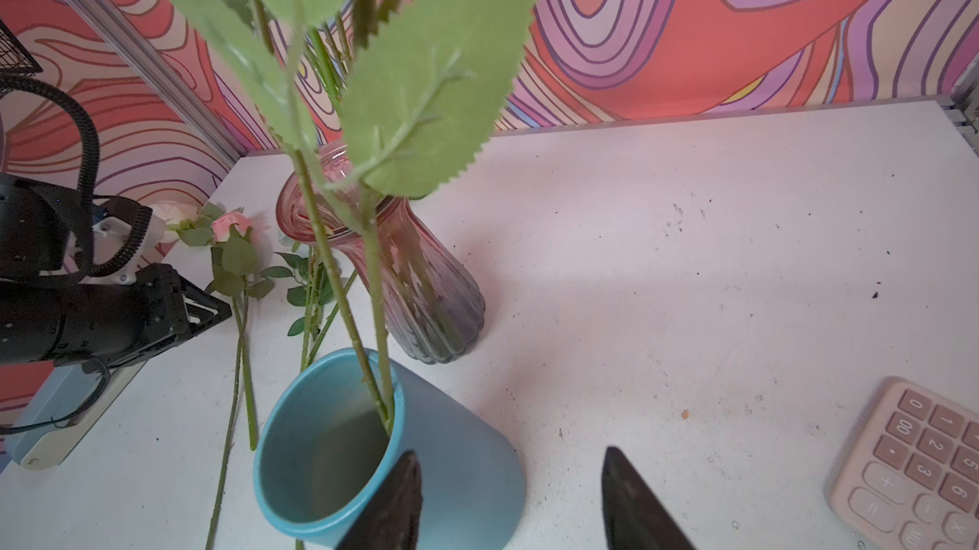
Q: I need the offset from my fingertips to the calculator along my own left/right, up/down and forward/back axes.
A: 299 mm to the right, 154 mm down, 102 mm forward
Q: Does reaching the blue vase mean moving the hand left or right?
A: left
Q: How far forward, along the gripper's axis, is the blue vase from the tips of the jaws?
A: 68 mm
